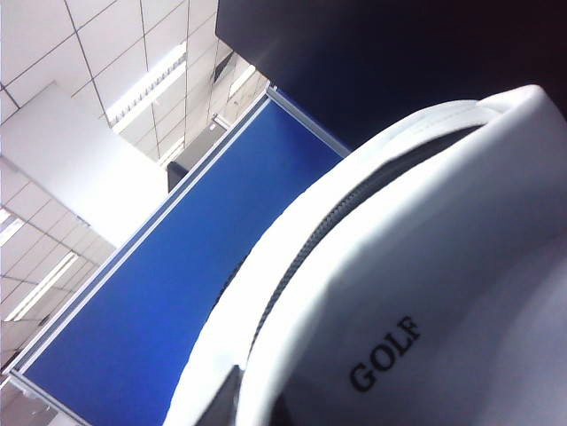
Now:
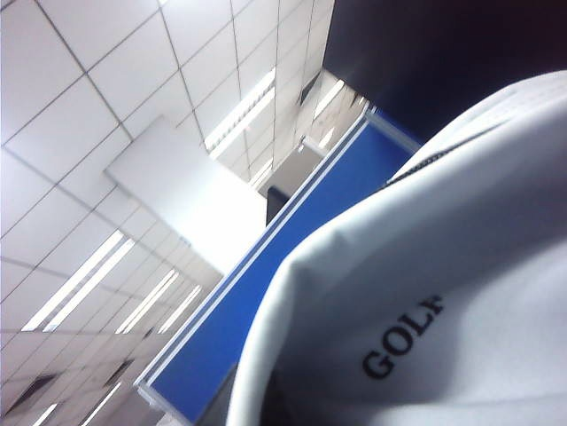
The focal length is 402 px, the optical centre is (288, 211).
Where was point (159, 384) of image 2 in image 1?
[33, 371]
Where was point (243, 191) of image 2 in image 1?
[148, 169]
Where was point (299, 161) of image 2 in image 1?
[211, 140]
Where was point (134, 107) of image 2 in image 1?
[20, 71]
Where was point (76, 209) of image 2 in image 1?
out of view
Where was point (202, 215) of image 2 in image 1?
[102, 193]
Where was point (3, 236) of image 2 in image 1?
out of view
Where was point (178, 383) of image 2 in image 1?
[57, 369]
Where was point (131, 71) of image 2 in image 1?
[18, 30]
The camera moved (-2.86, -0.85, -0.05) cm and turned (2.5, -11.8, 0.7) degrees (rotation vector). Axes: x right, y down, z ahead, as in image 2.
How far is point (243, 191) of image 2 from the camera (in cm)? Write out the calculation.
Match in image 1: (148, 169)
Lens distortion: small
With the camera's turn undone = (148, 169) rotated by (-2.5, 11.8, -0.7) degrees = (236, 189)
Disparity in x = 236 - 243 = -7 px, too small to triangulate
Estimated depth ~ 213.1 cm
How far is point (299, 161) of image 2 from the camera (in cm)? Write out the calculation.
Match in image 1: (211, 140)
Lens distortion: small
With the camera's turn undone = (211, 140) rotated by (-2.5, 11.8, -0.7) degrees = (294, 160)
Disparity in x = 294 - 299 = -5 px, too small to triangulate
Estimated depth ~ 221.3 cm
